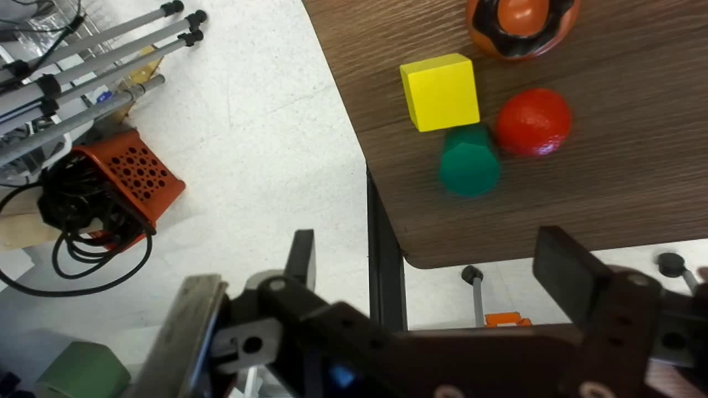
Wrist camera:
the yellow block seen at (442, 94) vs the spot at pixel (359, 242) nearer	The yellow block seen at (442, 94).
the spot at pixel (418, 306) compared to the spot at pixel (320, 348), nearer	The spot at pixel (320, 348).
depth order the spot at pixel (242, 35) vs the spot at pixel (543, 275) - farther	The spot at pixel (242, 35).
farther from viewpoint the spot at pixel (201, 80) vs the spot at pixel (671, 307)	The spot at pixel (201, 80).
true distance the spot at pixel (359, 242) to the yellow block seen at (442, 94)	104.0 centimetres.
